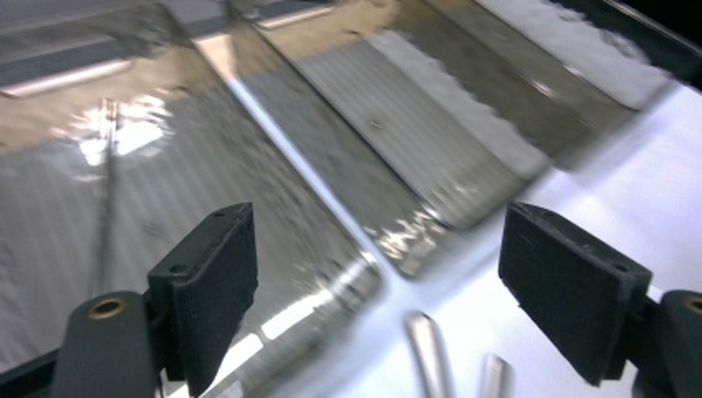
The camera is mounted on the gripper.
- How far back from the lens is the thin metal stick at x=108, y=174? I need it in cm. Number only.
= 25.5
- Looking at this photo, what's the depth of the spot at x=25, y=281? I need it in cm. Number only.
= 20.9
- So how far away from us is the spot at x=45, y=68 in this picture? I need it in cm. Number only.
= 25.0
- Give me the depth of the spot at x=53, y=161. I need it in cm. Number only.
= 25.6
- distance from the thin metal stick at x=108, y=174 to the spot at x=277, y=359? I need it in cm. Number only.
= 17.8
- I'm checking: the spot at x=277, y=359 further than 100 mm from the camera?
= Yes.
